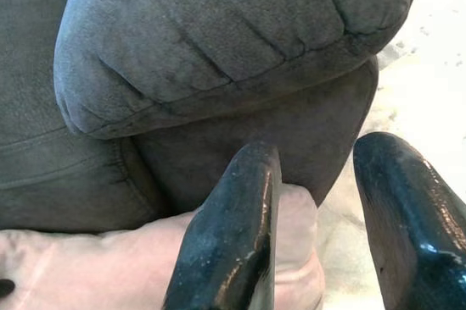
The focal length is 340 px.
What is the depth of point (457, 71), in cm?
90.9
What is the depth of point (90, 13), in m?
0.21
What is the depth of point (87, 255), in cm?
36.1
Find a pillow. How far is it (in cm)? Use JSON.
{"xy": [171, 41], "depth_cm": 19.5}
